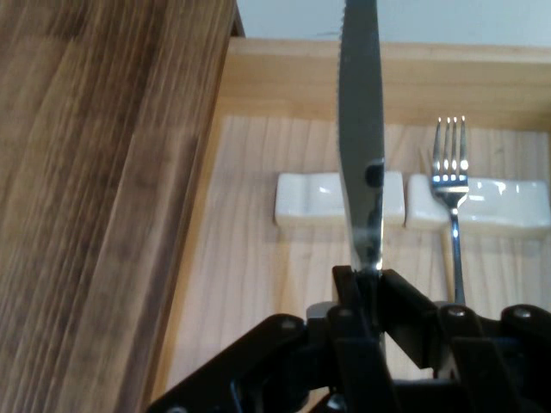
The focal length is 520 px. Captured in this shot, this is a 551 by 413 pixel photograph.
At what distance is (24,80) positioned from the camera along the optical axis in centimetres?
39.5

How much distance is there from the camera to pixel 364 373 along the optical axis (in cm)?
10.4

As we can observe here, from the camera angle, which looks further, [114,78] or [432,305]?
[114,78]

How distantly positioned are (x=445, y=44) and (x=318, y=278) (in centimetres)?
20.1

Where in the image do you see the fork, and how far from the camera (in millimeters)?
(452,164), 414 millimeters

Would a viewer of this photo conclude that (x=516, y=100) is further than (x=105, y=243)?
Yes

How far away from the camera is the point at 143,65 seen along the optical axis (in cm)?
38.6

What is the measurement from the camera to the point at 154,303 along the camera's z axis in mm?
316

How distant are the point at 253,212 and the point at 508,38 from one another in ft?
1.007

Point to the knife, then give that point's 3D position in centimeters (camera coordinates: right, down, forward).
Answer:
[362,138], at (2.5, -1.9, 15.0)

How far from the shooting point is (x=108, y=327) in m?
0.316

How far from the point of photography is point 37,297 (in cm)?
33.0

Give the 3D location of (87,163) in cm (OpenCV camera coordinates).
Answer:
(-13.0, -3.0, 36.1)

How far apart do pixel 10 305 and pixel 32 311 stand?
0.016 meters

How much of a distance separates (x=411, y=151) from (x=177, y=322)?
243mm

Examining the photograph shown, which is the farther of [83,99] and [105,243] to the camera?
[83,99]

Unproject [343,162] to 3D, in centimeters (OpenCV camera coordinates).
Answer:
(2.0, -1.3, 15.4)

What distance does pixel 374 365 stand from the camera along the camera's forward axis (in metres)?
0.106

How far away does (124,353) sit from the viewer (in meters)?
0.308
